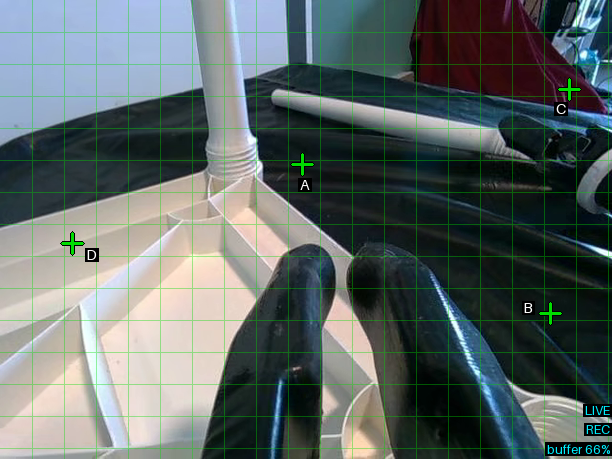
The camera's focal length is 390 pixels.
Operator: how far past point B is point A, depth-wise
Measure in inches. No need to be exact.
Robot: 7 inches
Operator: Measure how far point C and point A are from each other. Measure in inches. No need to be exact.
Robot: 34 inches
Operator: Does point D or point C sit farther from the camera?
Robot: Point C
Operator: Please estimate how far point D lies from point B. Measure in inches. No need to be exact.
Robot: 14 inches
